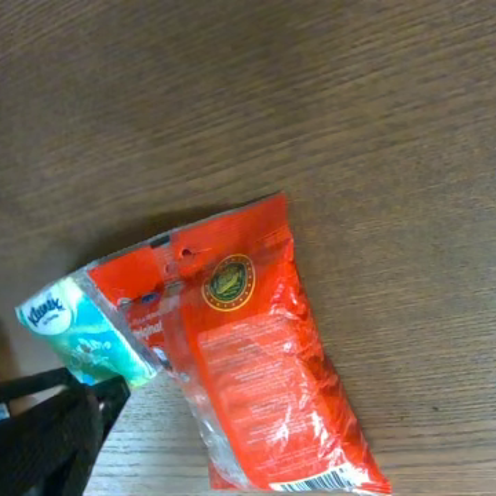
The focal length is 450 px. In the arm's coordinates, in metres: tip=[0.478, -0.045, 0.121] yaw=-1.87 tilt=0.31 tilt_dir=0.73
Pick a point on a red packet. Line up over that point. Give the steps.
Red packet: pixel (250, 360)
Where the gripper would land: (387, 250)
Error right in the image ≈ -0.057 m
Error up in the image ≈ -0.048 m
Image right, in the arm's axes = (cos(yaw), sin(yaw)) = (cos(-1.87), sin(-1.87)) = (-0.295, -0.956)
Image up, in the arm's axes = (-sin(yaw), cos(yaw)) = (0.956, -0.295)
Move = error right × image right + error up × image up = -0.057 × (-0.295, -0.956) + (-0.048) × (0.956, -0.295) = (-0.029, 0.069) m
Target = tip + move = (0.478, -0.045) + (-0.029, 0.069) = (0.449, 0.024) m
Length of the move = √((-0.029)² + 0.069²) = 0.075 m
Lined up to begin with (within 0.02 m)? 0.075 ≥ 0.02, so no
